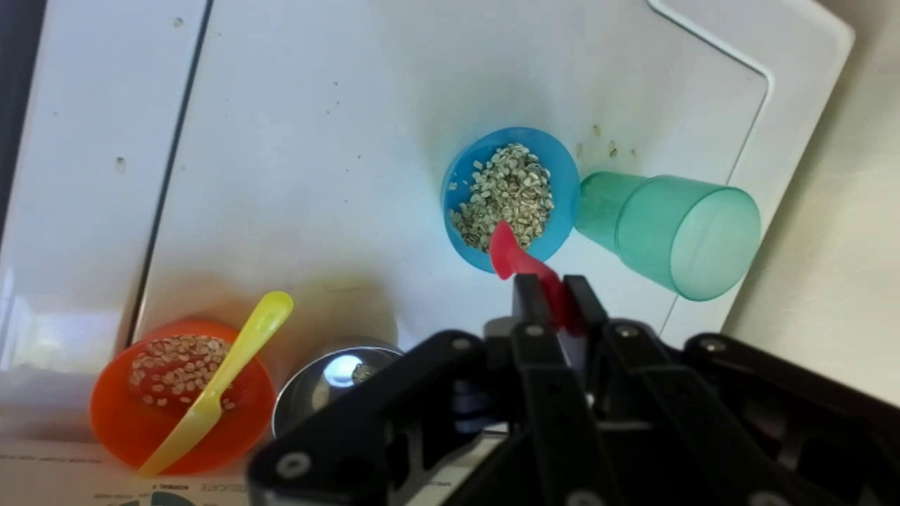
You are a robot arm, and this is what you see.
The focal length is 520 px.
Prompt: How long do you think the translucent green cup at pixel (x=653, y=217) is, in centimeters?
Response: Estimated 14.2 cm.

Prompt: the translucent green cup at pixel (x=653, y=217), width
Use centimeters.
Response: Close to 8.1 cm.

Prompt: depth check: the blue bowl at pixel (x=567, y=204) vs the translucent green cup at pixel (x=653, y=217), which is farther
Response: That would be the blue bowl.

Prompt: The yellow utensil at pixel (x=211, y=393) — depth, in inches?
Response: 14.3 in or so.

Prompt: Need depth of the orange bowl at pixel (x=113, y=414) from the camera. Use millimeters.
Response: About 367 mm from the camera.

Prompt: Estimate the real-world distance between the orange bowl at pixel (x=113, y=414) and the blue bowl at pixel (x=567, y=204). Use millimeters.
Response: The distance is about 384 mm.

